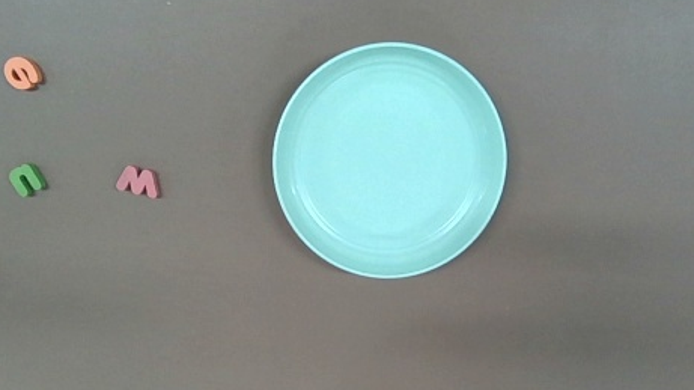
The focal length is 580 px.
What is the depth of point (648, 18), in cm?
47.9
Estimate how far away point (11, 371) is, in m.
0.581
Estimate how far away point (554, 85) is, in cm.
49.7
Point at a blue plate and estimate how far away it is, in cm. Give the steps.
Location: (390, 139)
Endpoints: (306, 243), (472, 77)
Size in the image = √((472 − 306)² + (243 − 77)²) = 235 px
Real size ≈ 19.7 cm
Depth = focal length × real size ÷ size in the image = 580 × 19.7 ÷ 235 = 48.6 cm
